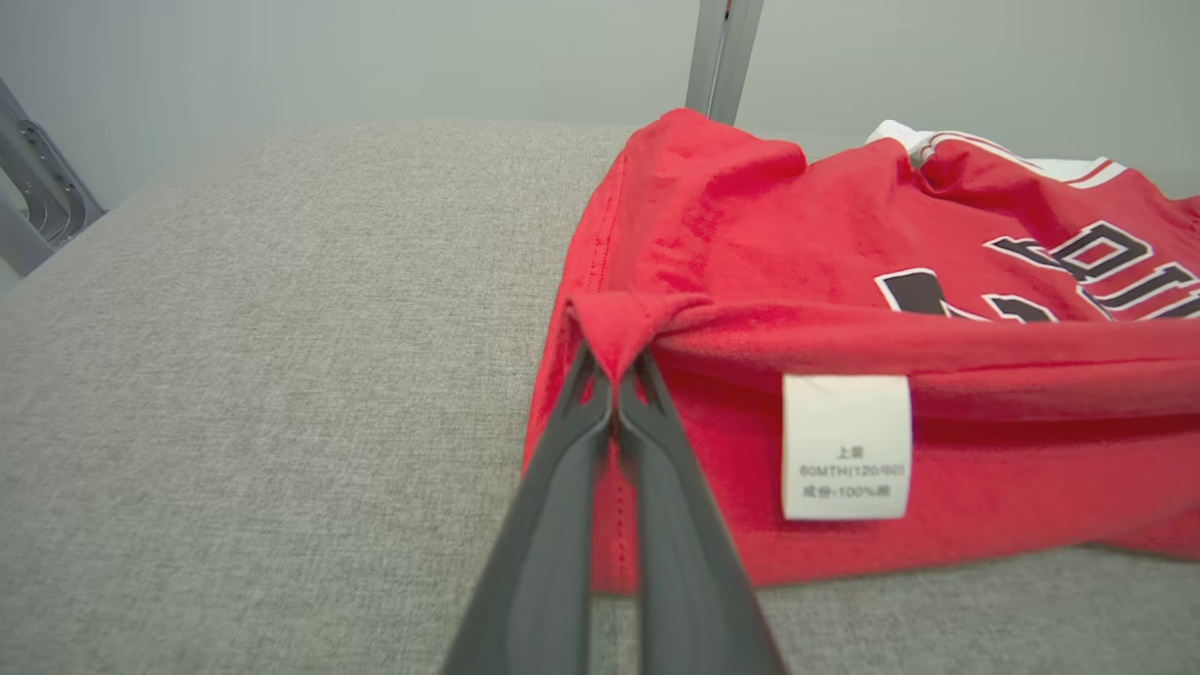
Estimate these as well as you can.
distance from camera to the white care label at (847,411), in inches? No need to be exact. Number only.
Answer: 4
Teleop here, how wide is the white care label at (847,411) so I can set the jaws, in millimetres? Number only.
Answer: 28
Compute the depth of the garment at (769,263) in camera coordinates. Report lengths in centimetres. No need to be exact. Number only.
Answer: 19
